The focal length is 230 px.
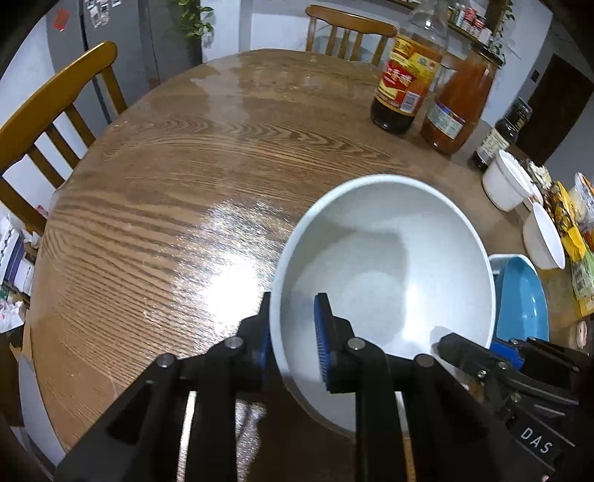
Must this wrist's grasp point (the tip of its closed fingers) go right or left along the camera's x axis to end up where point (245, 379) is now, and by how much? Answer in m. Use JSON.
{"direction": "left", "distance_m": 0.018}

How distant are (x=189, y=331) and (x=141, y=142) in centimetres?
23.2

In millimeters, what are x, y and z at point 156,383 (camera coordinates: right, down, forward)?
(-46, 46, 52)

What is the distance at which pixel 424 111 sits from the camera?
0.344 m

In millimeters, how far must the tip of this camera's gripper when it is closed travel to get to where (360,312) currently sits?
46

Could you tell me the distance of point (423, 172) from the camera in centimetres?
24.0

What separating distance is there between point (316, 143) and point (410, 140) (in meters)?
0.149

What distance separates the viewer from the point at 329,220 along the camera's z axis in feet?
0.389

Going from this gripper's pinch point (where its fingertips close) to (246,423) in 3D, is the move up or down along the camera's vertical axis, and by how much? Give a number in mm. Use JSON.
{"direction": "down", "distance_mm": 79}

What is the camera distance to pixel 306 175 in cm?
20.7

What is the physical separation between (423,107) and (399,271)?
413 millimetres

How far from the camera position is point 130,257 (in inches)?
5.77

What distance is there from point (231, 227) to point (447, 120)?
0.299m

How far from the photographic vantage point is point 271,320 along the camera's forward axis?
3.47 inches

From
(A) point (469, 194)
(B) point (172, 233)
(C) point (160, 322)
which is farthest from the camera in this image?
(A) point (469, 194)

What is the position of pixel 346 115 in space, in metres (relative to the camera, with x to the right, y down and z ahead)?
(0.066, -0.176, 0.276)

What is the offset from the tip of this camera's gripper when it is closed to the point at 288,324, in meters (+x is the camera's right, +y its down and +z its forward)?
(-0.005, 0.007, -0.019)

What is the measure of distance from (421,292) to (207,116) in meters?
0.299

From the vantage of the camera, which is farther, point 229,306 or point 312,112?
point 312,112

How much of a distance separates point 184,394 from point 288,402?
81 mm

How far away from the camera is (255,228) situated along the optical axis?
173 millimetres

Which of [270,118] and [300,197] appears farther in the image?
[270,118]

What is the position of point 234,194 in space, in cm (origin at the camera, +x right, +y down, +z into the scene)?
(-5.5, -4.1, 18.6)

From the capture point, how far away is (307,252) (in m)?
0.123

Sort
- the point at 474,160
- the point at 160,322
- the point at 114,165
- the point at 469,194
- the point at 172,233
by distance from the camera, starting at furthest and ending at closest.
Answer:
the point at 474,160 → the point at 469,194 → the point at 114,165 → the point at 172,233 → the point at 160,322

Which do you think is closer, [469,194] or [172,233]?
[172,233]

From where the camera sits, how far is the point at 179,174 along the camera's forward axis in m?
0.191
